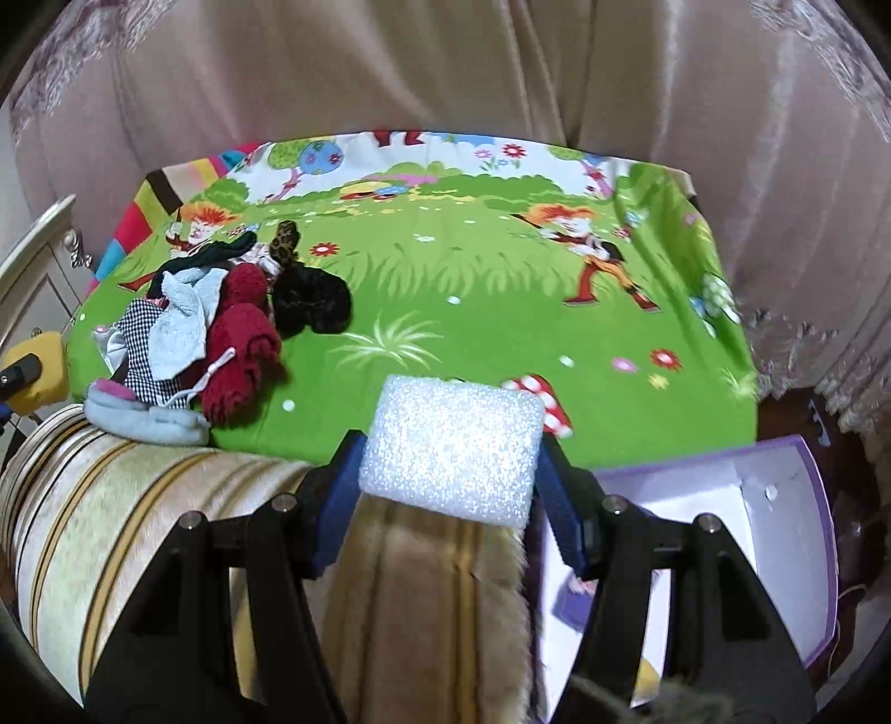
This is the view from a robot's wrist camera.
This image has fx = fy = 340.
Which of the red knit or the white foam block at column 451, row 451 could be slid left, as the camera sees it, without getting any closer to the other?
the red knit

If this photo were rotated 180 degrees, would the red knit end up to the right or left of the white foam block at column 451, row 451?
right

To bring the camera into contact with one of the red knit or the white foam block at column 451, row 451, which needs less travel?
the white foam block

Relative to the white foam block at column 451, row 451, does the red knit belong to the background or the foreground of the shot?
the background

